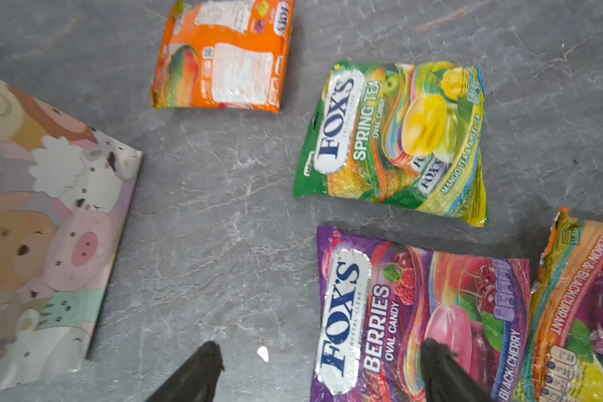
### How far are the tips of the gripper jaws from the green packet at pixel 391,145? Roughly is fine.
around 16 cm

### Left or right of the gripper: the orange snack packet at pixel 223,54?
left

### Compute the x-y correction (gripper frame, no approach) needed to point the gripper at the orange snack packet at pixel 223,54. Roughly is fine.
10 cm left; 11 cm up

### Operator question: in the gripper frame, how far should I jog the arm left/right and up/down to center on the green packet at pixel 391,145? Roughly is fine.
6 cm right; 4 cm up

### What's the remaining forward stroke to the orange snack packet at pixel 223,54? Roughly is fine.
around 24 cm

